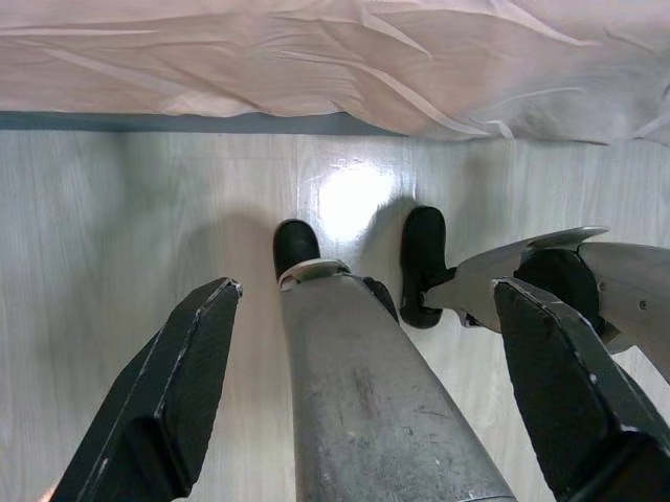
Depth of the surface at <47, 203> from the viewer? roughly 23.6 inches
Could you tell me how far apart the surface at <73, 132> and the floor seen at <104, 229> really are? roughly 5.5 inches
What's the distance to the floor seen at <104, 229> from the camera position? roughly 24.5 inches
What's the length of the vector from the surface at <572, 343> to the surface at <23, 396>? roughly 30.8 inches
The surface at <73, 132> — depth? roughly 22.8 inches
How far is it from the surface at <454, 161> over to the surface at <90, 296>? roughly 23.3 inches
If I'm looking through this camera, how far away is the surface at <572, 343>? roughly 3.1 inches
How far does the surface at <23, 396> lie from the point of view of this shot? roughly 24.9 inches
